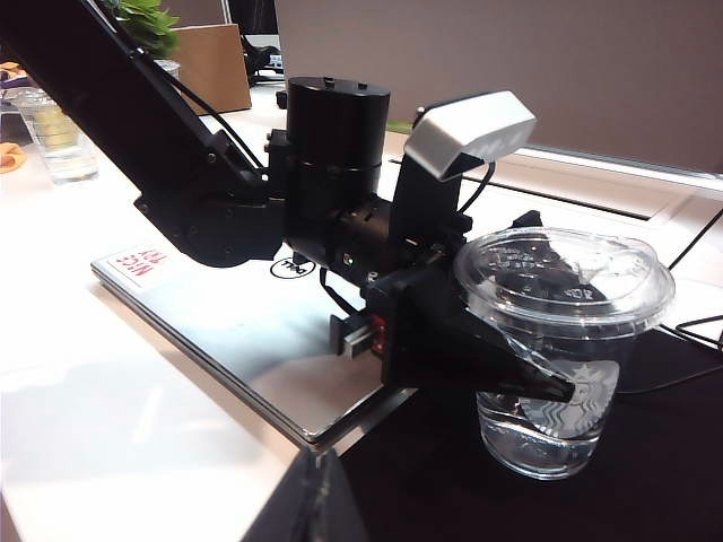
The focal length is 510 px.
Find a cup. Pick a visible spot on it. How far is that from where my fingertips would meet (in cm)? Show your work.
Where the fingertips would meet: pixel (320, 469), depth ≈ 9.6 cm
Cup: pixel (571, 298), depth ≈ 21.1 cm
Forward = object depth - fingertip depth = 21.1 - 9.6 = 11.5 cm
Right of the fingertips ≈ 9.2 cm
Down from the fingertips ≈ -2.5 cm
Total distance = √(forward² + right² + down²) = √(11.5² + 9.2² + (-2.5)²) = 14.9 cm
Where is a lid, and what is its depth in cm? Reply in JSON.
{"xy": [540, 281], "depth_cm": 22.3}
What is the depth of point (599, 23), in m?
0.603
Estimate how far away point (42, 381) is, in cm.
35.9
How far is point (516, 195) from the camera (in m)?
0.617
